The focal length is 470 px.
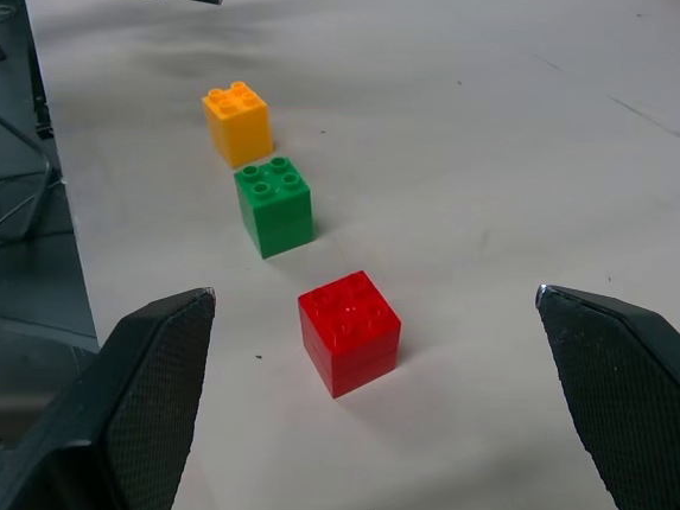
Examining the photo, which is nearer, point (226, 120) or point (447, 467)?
point (447, 467)

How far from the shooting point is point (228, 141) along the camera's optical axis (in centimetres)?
28.1

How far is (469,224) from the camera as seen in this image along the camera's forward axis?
0.257m

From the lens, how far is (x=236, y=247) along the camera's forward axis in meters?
0.249

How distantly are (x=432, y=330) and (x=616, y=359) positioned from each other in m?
0.139

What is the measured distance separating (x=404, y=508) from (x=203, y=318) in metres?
0.112

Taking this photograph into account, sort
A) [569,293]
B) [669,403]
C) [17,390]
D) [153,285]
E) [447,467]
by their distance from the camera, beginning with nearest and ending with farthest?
[669,403]
[569,293]
[447,467]
[153,285]
[17,390]

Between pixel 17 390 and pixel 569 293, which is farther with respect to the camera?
pixel 17 390

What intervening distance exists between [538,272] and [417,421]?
101 millimetres

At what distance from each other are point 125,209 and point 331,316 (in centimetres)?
15.9

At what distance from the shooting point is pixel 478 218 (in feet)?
0.856

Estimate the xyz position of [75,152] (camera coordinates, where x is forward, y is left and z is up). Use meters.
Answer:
(0.309, 0.178, 0.069)

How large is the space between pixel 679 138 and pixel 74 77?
0.454 m

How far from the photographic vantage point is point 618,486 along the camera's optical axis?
0.075m

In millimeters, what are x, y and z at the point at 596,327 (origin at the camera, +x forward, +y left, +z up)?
(81, -44, -13)

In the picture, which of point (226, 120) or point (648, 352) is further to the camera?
point (226, 120)

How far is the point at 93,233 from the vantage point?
0.258 m

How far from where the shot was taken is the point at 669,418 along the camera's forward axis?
0.064m

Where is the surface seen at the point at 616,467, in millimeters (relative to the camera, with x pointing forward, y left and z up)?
(76, -45, -34)

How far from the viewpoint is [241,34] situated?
41.4cm

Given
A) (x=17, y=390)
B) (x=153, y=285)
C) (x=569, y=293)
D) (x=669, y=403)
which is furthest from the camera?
(x=17, y=390)

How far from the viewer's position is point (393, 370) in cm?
20.0

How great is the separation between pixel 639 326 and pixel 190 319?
2.99 inches
